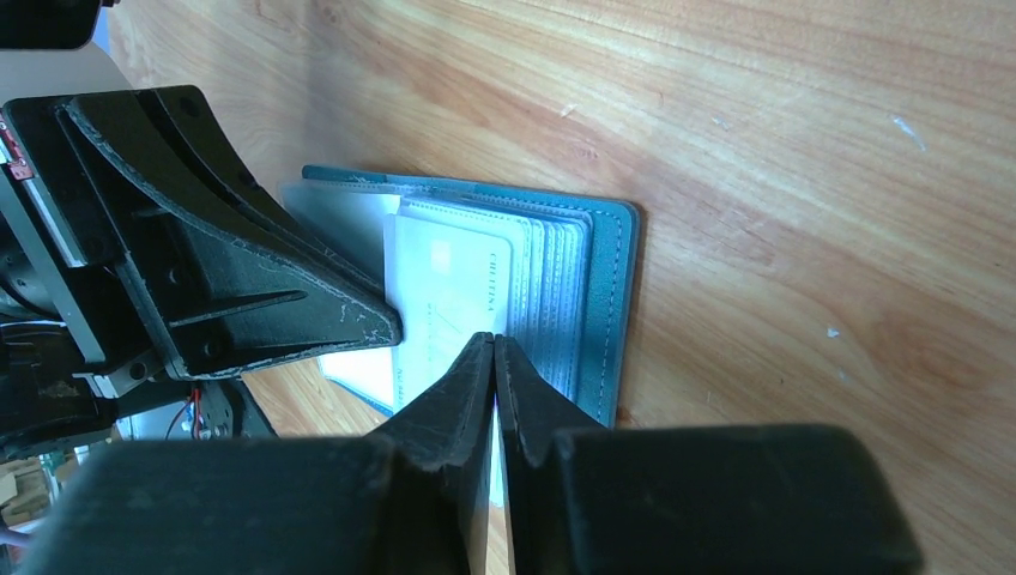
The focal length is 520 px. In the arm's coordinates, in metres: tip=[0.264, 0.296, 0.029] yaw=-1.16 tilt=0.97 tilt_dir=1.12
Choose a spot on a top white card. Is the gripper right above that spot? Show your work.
Top white card: at (449, 282)
Where the gripper would land: (530, 331)
Offset right in the image ~ -0.019 m
Offset up in the image ~ 0.016 m
Image right, in the arm's axes = (cos(yaw), sin(yaw)) = (cos(-1.16), sin(-1.16)) = (0.399, -0.917)
Image up, in the arm's axes = (-sin(yaw), cos(yaw)) = (0.917, 0.399)
Move = offset right * image right + offset up * image up = -0.019 * (0.399, -0.917) + 0.016 * (0.917, 0.399) = (0.007, 0.024) m
New position = tip + move = (0.264, 0.296) + (0.007, 0.024) = (0.271, 0.320) m
Length of the move = sqrt(0.007**2 + 0.024**2) = 0.025 m
Lined up (within 0.02 m)? 0.025 >= 0.02, so no
